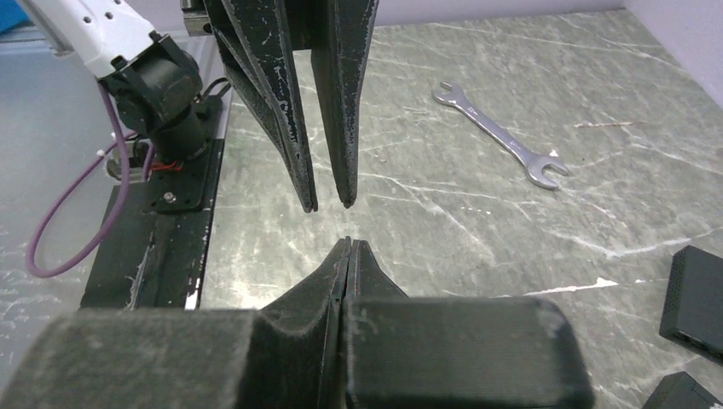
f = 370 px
Work out how far the point at (x=621, y=36) is from the camera's viewpoint. (Unit: metres)
Answer: Approx. 0.629 m
Let me know the depth of the point at (x=573, y=78). (Unit: metres)
Answer: Approx. 0.567 m
i need the depth for the point at (x=447, y=111)
(Unit: metres)
Answer: Approx. 0.530 m
Which one's nearer, the point at (x=419, y=112) or the point at (x=320, y=89)?
Answer: The point at (x=320, y=89)
The point at (x=412, y=196) is how far from the camera (metres)?
Answer: Approx. 0.447 m
